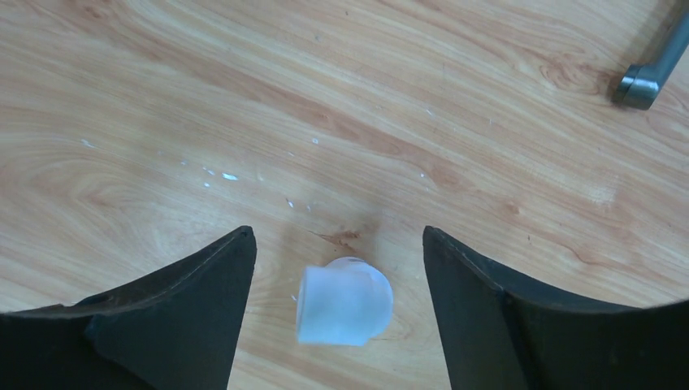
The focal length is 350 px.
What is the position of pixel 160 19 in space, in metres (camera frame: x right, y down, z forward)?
(-0.106, -0.101, 0.202)

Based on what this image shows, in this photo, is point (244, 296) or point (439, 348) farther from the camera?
point (439, 348)

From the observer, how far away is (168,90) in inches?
7.85

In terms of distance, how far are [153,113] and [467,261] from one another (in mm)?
185

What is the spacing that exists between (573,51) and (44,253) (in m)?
0.348

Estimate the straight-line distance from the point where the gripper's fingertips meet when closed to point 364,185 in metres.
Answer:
0.068

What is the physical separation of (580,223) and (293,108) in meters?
0.200

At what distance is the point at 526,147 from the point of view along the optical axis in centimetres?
22.7

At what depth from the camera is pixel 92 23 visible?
0.197 m

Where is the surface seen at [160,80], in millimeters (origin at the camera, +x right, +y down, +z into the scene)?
(-104, -65, 199)

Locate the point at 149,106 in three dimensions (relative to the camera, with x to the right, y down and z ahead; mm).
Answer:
(-109, -50, 197)

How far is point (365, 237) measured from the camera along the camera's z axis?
0.208m

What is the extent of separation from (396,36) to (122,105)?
168 millimetres

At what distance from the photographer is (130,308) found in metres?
0.066

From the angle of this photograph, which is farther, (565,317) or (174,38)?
(174,38)

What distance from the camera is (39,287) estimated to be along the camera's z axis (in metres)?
0.183

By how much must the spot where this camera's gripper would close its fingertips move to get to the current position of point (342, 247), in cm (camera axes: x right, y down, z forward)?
(0.7, 1.4, 5.7)

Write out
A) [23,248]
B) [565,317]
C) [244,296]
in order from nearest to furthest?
[565,317] → [244,296] → [23,248]

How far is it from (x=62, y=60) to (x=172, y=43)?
0.060 metres

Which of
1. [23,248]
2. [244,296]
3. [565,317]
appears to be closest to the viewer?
[565,317]

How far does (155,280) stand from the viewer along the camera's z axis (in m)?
0.088

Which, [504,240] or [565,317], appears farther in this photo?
[504,240]

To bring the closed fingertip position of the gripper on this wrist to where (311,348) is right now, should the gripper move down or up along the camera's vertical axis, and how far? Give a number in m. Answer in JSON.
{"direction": "down", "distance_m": 0.071}

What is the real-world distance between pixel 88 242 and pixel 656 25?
396mm

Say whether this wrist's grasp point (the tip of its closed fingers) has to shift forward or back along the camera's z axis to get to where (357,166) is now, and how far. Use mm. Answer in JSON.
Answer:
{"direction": "forward", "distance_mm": 62}

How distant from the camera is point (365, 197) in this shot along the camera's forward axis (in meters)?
0.210

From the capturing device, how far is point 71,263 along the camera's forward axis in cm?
18.6
